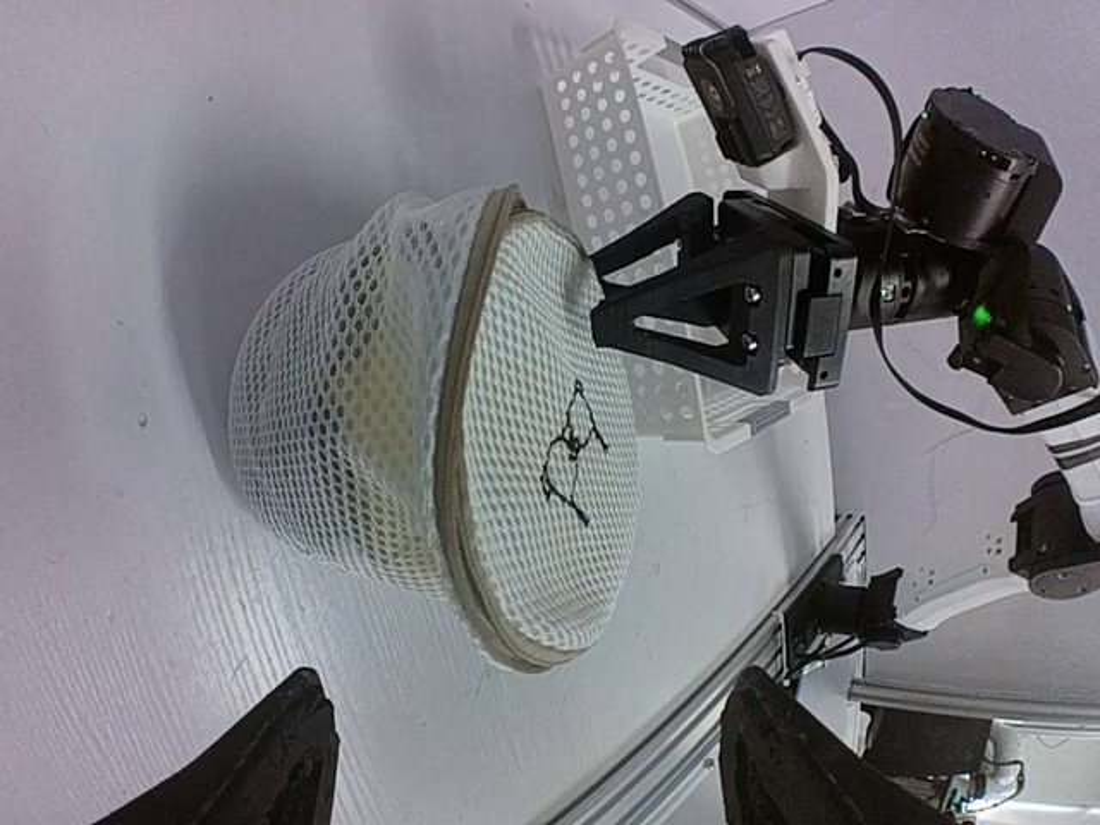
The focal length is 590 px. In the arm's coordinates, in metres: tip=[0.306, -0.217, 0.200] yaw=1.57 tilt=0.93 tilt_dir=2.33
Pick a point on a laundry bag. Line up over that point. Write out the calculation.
Laundry bag: at (451, 451)
Where the gripper would land: (229, 568)
Offset right in the image ≈ 0.018 m
Offset up in the image ≈ 0.048 m
Image right, in the arm's axes = (cos(yaw), sin(yaw)) = (cos(1.57), sin(1.57)) = (0.001, 1.000)
Image up, in the arm's axes = (-sin(yaw), cos(yaw)) = (-1.000, 0.001)
Move = offset right × image right + offset up × image up = 0.018 × (0.001, 1.000) + 0.048 × (-1.000, 0.001) = (-0.048, 0.018) m
Goal = tip + move = (0.306, -0.217) + (-0.048, 0.018) = (0.258, -0.199) m
Length of the move = √((-0.048)² + 0.018²) = 0.051 m
Lined up before the move (within 0.02 m)? 0.051 ≥ 0.02, so no
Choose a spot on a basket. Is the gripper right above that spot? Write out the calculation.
Basket: at (593, 121)
Where the gripper would land: (229, 568)
Offset right in the image ≈ 0.185 m
Offset up in the image ≈ 0.274 m
Image right, in the arm's axes = (cos(yaw), sin(yaw)) = (cos(1.57), sin(1.57)) = (0.001, 1.000)
Image up, in the arm's axes = (-sin(yaw), cos(yaw)) = (-1.000, 0.001)
Move = offset right × image right + offset up × image up = 0.185 × (0.001, 1.000) + 0.274 × (-1.000, 0.001) = (-0.274, 0.185) m
Goal = tip + move = (0.306, -0.217) + (-0.274, 0.185) = (0.032, -0.032) m
Length of the move = √((-0.274)² + 0.185²) = 0.331 m
Lined up (within 0.02 m)? 0.331 ≥ 0.02, so no
